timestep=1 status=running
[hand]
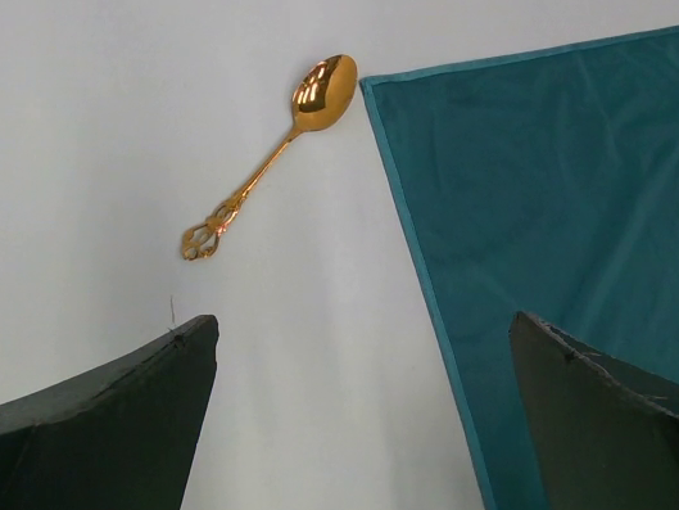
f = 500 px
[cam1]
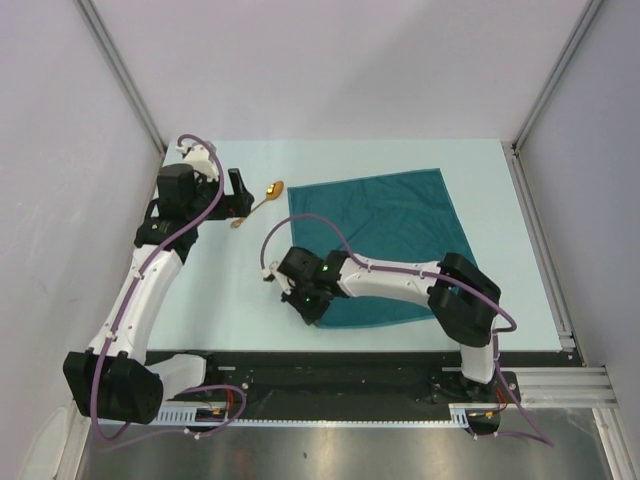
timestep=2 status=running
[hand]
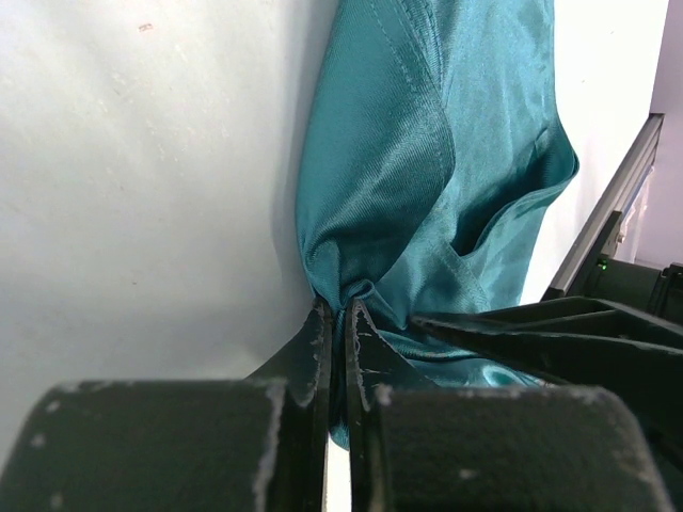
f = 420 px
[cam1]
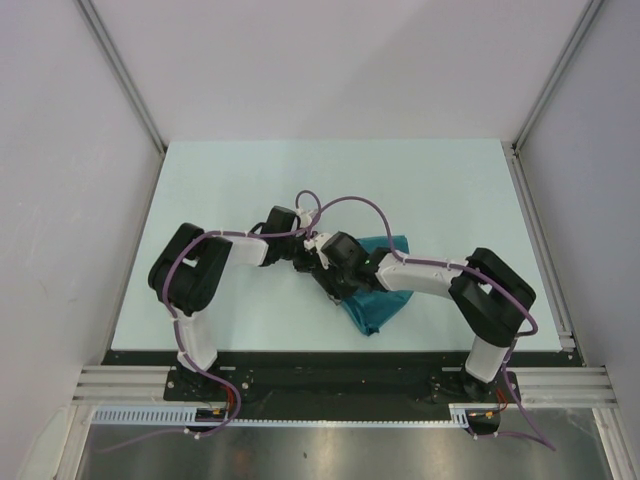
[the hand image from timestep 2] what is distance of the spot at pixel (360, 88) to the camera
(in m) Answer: 0.133
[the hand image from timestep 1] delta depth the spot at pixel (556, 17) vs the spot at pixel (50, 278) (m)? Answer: 0.129
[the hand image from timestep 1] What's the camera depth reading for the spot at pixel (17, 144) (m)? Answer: 0.371
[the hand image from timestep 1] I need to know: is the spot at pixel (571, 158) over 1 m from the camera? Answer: nope
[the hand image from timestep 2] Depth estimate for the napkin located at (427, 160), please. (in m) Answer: 0.155
